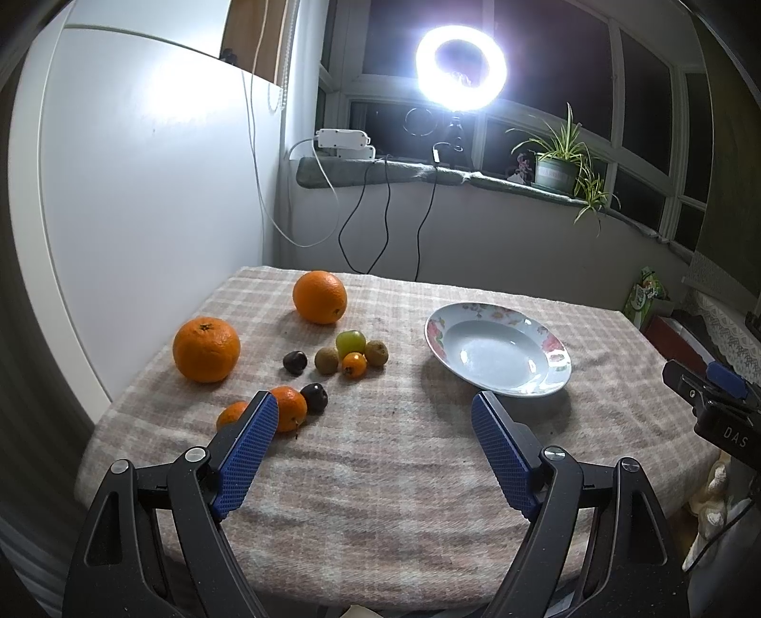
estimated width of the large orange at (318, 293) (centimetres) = 6.9
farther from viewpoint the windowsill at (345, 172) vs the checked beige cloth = windowsill
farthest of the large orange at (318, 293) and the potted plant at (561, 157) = potted plant
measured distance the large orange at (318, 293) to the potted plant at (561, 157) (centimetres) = 78.7
